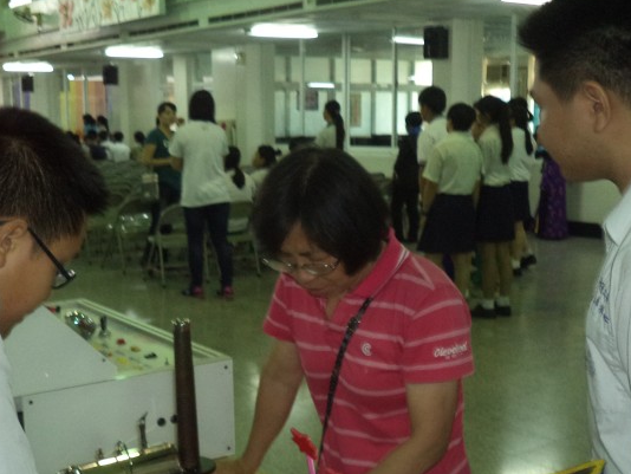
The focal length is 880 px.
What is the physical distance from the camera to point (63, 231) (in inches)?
42.5

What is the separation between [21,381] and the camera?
1810mm

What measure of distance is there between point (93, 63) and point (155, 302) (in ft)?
32.2

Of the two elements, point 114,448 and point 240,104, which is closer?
point 114,448

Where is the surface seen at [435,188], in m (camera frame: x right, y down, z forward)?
(0.81, -0.32, 6.01)

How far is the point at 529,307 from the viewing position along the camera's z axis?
6.53 metres

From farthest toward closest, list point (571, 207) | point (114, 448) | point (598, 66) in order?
point (571, 207), point (114, 448), point (598, 66)

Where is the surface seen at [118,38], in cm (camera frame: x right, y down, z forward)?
(-251, -251, 1130)

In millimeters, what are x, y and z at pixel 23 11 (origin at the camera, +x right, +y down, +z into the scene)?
(-4224, -3247, 12794)

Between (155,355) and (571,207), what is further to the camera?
(571,207)

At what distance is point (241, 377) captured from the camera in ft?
15.7

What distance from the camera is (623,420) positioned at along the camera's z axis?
3.53 feet

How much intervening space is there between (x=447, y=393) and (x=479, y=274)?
5535mm

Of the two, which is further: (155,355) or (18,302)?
(155,355)

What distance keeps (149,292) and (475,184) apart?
2.78m

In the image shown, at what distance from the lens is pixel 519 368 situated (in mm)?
4945

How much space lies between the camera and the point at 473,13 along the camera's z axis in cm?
889

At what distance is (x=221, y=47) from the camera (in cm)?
1216

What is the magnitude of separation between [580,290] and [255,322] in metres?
2.77

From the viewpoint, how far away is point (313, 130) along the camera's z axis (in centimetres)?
1279

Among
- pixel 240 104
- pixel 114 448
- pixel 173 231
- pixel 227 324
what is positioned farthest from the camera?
pixel 240 104

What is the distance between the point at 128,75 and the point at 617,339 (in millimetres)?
14460

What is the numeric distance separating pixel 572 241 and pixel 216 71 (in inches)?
215
